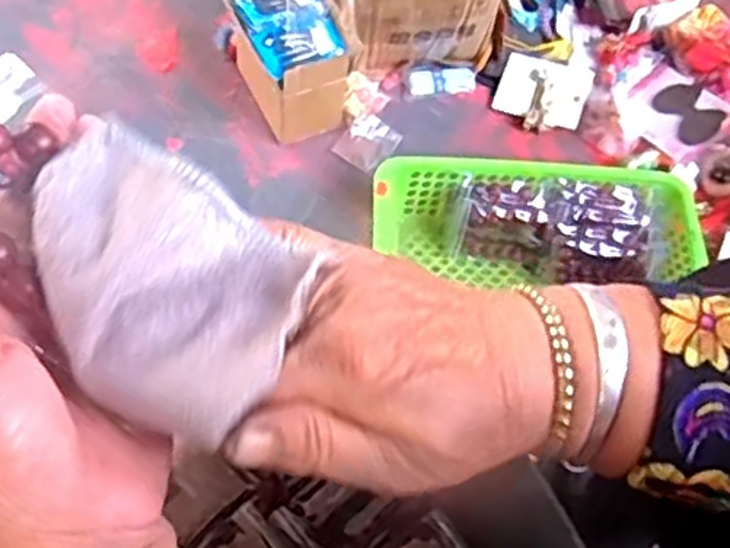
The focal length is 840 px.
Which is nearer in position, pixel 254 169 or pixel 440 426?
pixel 440 426

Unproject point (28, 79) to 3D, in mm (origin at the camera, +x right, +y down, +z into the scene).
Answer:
(-118, -68, 288)

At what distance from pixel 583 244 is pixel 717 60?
0.310 meters

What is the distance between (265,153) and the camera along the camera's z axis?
0.956 m

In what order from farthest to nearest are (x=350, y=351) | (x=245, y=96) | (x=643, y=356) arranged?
(x=245, y=96) → (x=643, y=356) → (x=350, y=351)

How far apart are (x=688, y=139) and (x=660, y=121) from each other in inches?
1.85

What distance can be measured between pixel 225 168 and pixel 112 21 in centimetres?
25.7

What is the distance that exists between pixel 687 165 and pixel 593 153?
0.101m

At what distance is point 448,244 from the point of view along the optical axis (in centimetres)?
91.1

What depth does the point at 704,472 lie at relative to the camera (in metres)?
0.294

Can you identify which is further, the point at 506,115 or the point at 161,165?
the point at 506,115

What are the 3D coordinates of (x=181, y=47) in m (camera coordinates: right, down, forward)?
(-0.224, -0.276, 1.006)

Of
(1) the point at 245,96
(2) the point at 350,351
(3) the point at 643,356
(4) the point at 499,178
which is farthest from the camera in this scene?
(1) the point at 245,96

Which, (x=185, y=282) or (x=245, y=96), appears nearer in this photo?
(x=185, y=282)

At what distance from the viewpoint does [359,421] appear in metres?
0.255

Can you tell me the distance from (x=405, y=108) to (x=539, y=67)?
0.174 meters

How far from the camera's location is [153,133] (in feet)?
3.117

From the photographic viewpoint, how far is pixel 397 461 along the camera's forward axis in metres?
0.259

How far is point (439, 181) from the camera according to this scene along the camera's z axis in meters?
0.879

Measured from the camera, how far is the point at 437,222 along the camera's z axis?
905 millimetres

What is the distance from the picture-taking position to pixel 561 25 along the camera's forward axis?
3.460 ft

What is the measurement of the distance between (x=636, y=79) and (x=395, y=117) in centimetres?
29.5
